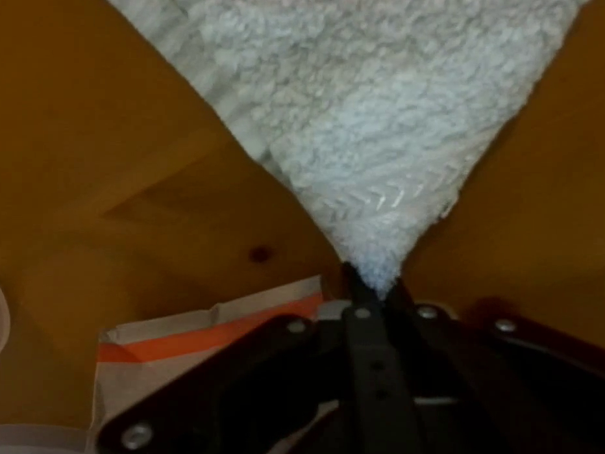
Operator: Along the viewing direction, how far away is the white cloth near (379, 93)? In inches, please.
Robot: 5.2
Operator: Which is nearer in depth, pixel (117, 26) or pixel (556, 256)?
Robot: pixel (117, 26)
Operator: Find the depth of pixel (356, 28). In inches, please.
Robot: 5.0
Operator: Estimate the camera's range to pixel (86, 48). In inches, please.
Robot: 5.1
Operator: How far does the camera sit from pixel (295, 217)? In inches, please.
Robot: 6.8
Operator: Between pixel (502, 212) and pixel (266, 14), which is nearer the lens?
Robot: pixel (266, 14)
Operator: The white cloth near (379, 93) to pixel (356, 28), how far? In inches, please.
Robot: 0.7
